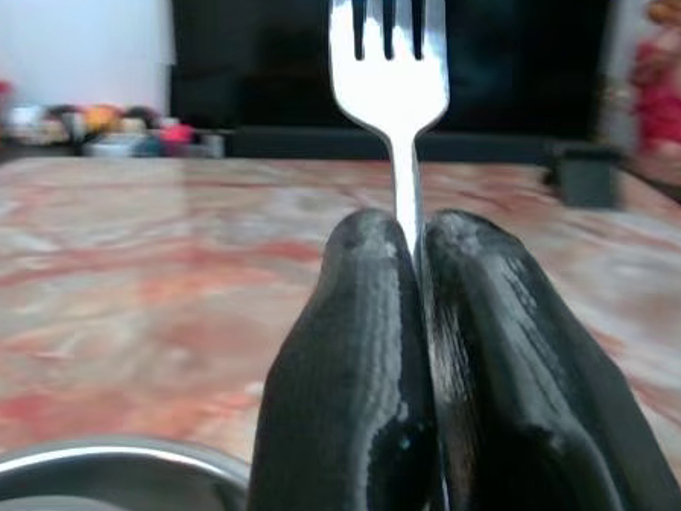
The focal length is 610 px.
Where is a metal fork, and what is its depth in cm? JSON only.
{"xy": [397, 95], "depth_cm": 11.5}
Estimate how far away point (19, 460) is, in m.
0.210
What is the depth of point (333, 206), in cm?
67.3
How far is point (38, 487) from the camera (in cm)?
20.8
